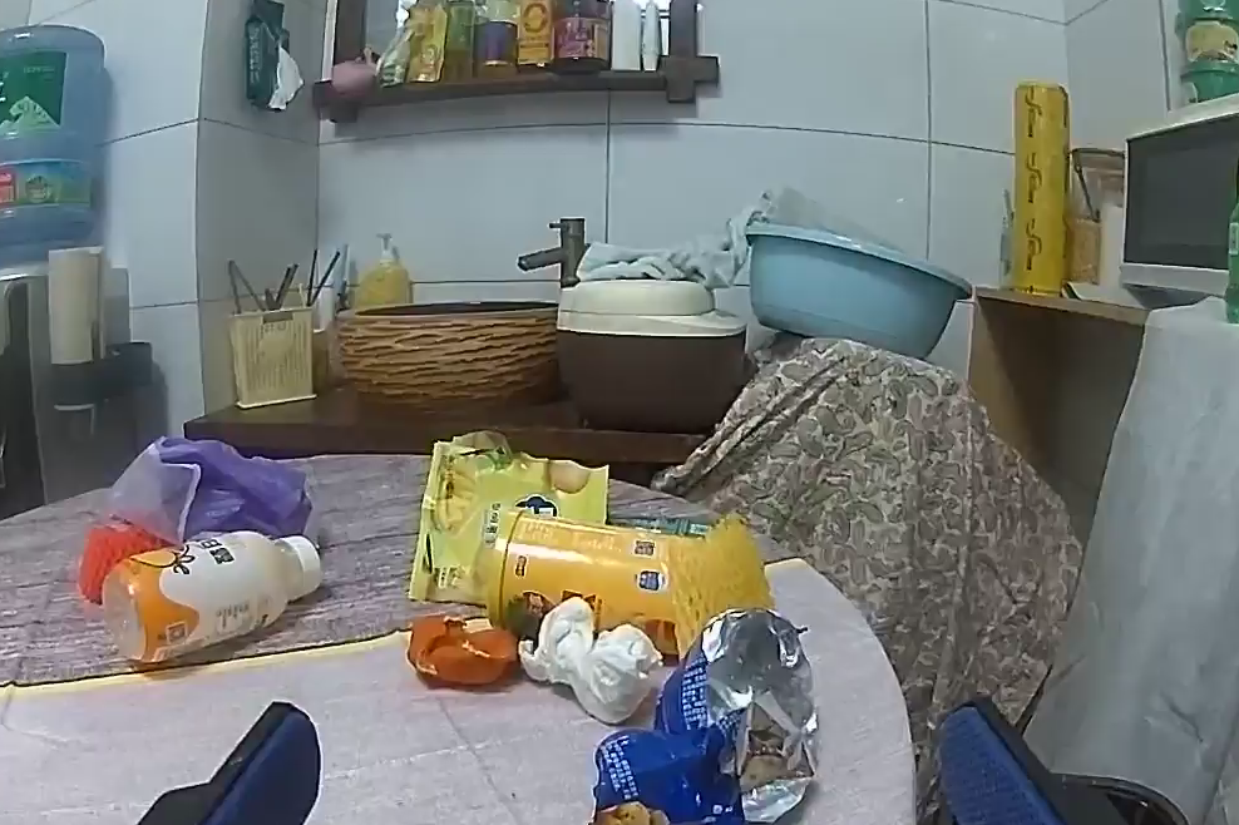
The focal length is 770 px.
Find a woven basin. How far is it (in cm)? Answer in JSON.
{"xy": [399, 352], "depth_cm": 102.0}
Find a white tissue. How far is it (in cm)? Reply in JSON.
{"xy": [608, 670], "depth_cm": 33.6}
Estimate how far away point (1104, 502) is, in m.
0.740
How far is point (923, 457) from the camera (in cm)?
92.7
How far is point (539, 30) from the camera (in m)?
1.178
